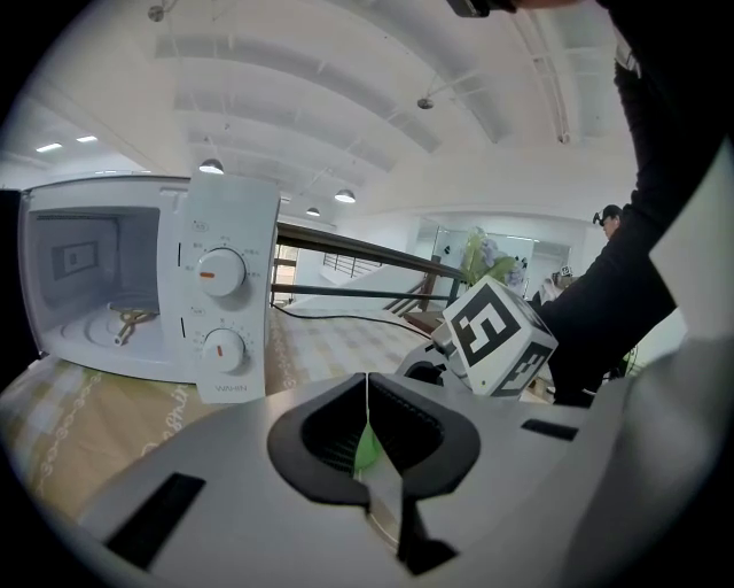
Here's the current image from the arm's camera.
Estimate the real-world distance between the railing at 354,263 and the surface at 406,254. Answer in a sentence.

A string stretched from the railing at 354,263 to the surface at 406,254 would measure 463 cm.

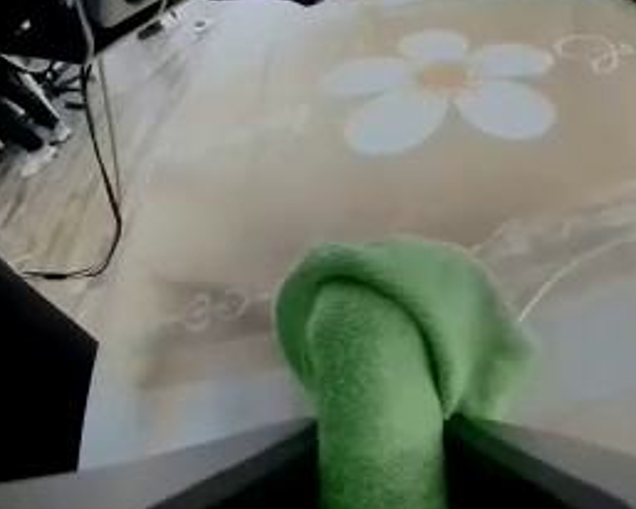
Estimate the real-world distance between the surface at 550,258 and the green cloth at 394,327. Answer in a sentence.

A string stretched from the surface at 550,258 to the green cloth at 394,327 would measure 9 cm.

